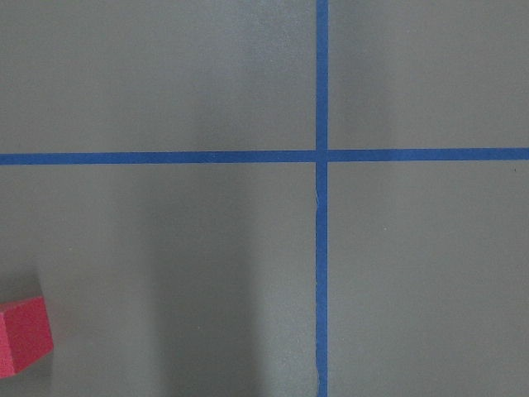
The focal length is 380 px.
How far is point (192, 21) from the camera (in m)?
0.331
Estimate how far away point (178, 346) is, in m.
0.340
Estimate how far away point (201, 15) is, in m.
0.330
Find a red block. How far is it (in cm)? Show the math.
Location: (26, 341)
Edges: (26, 299), (26, 367)
Apparent span = 367 − 299 = 68 px
Real span ≈ 5.4 cm
Distance = focal length × real span / apparent span = 380 × 5.4 / 68 = 30.2 cm
